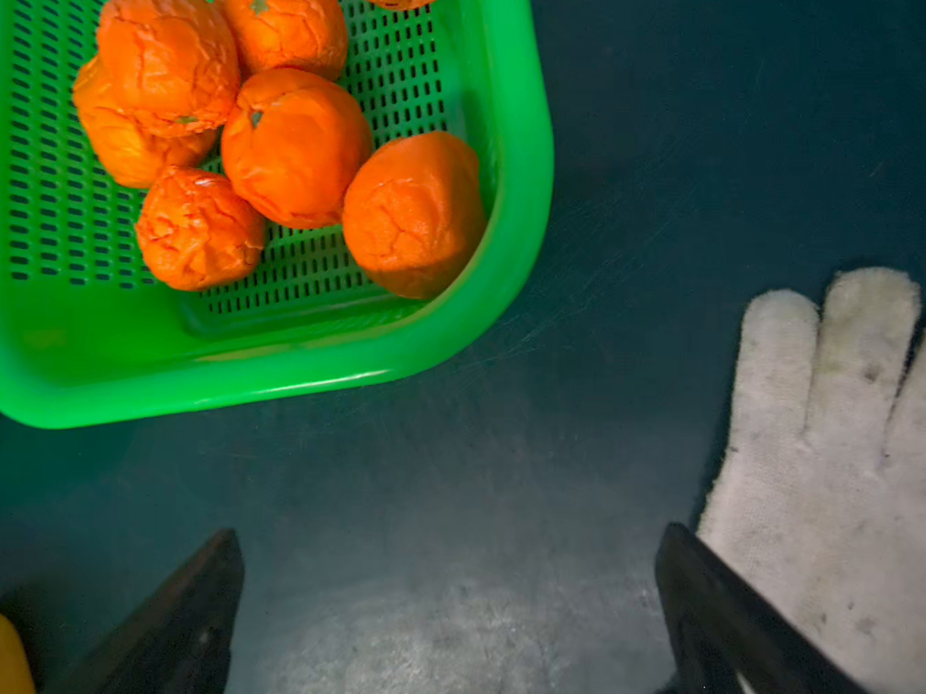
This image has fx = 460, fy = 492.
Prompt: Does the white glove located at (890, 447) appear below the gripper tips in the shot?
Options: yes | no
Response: no

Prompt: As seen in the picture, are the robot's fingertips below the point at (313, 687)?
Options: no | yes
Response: no

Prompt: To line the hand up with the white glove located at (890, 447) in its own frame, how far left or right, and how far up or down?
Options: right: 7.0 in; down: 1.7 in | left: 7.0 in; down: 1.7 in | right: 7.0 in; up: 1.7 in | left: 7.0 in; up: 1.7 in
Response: right: 7.0 in; down: 1.7 in

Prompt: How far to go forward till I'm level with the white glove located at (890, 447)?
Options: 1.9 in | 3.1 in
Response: 3.1 in

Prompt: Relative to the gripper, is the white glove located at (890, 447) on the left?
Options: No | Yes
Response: No

